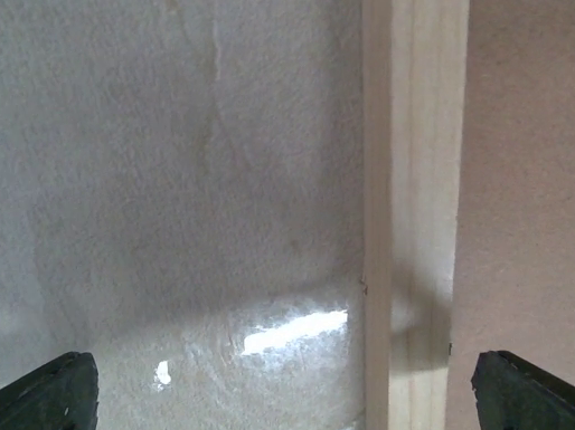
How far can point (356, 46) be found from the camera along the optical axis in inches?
3.64

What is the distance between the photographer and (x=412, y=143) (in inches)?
3.39

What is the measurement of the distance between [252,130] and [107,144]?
0.030 m

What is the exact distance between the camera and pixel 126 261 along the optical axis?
96mm

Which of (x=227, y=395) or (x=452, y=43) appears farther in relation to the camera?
(x=227, y=395)

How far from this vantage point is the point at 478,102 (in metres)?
0.100

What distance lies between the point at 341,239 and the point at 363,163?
1.9 cm

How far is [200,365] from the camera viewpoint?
4.18 inches

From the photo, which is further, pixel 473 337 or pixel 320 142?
pixel 473 337

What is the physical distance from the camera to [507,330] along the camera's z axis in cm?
12.0

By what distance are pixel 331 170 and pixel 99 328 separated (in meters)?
0.064

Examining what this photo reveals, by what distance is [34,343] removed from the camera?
3.81 inches

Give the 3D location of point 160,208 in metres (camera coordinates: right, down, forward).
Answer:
(-0.027, -0.001, 0.094)

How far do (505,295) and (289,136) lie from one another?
0.073 meters

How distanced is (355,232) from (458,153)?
29 mm

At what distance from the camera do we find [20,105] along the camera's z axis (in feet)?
0.274

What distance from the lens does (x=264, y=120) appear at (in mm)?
93

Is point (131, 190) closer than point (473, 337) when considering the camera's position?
Yes

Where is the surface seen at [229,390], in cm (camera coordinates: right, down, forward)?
(-1.5, 4.5, 11.0)

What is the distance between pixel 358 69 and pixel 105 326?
0.264 ft

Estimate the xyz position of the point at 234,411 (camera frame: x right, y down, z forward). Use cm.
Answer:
(-1.4, 5.1, 11.2)
